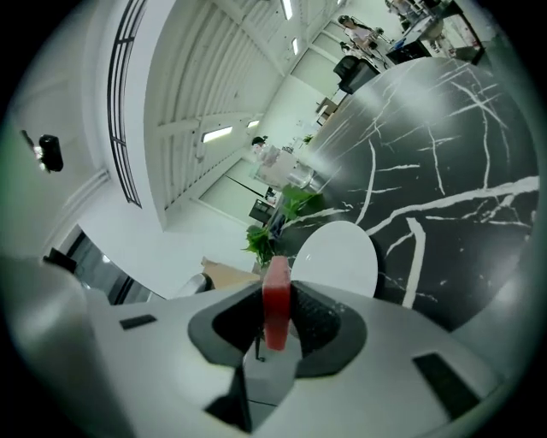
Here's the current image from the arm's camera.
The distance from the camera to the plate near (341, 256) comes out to 0.14 metres.
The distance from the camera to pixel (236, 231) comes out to 3.19 metres.
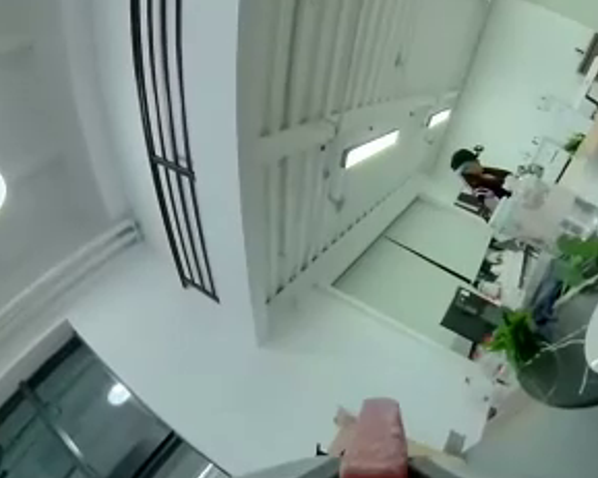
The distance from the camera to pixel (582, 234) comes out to 0.45 metres.
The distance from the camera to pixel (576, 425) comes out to 0.93 metres.
